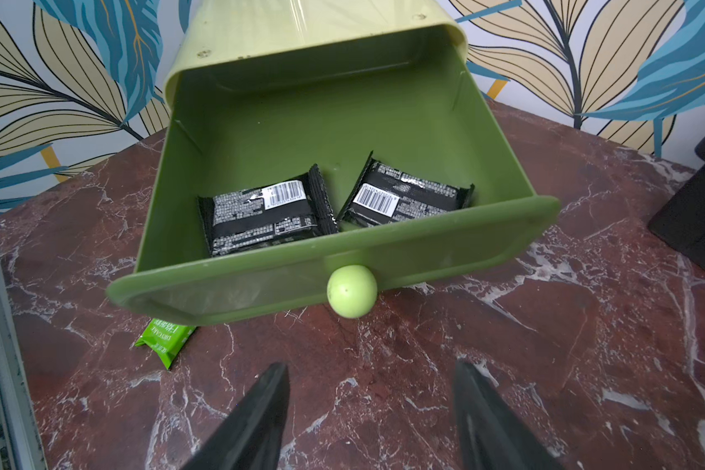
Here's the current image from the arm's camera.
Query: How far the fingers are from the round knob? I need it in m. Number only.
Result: 0.036
